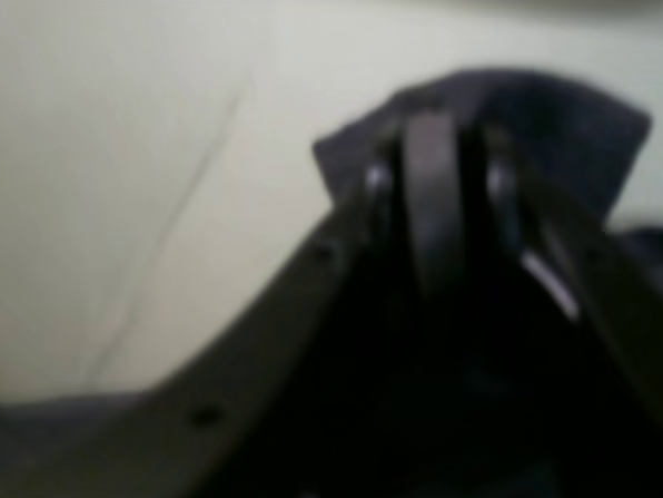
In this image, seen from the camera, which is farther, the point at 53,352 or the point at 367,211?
the point at 53,352

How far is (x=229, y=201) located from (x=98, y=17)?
0.521 feet

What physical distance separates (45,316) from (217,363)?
0.782 ft

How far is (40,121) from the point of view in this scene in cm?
33.9

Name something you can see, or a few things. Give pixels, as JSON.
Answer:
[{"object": "dark t-shirt", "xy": [517, 111]}]

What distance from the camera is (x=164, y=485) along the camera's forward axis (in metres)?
0.054

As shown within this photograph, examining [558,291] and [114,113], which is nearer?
[558,291]

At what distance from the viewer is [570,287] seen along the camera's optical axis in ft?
0.241

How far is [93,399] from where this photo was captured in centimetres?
26.1

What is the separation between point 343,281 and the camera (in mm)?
82

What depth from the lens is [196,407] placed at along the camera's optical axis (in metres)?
0.063

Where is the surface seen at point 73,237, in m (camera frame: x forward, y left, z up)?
(0.299, 0.110, 0.006)

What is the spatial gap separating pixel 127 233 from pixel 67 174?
0.167 ft

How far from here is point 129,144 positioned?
1.047 ft

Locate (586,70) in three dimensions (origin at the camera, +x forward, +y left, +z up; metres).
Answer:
(0.278, -0.125, 0.088)

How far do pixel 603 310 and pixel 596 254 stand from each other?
0.041 ft

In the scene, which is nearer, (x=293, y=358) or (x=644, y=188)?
(x=293, y=358)

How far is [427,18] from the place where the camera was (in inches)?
12.51
